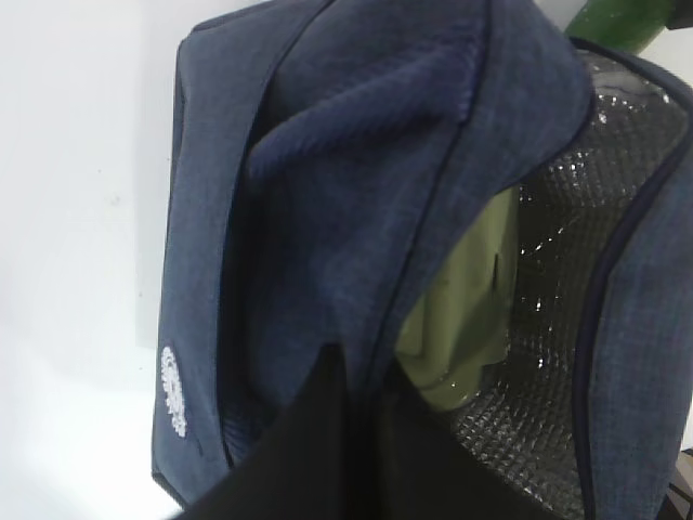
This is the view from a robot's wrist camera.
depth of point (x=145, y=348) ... 324 millimetres.
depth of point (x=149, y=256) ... 318 millimetres.
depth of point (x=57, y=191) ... 313 millimetres.
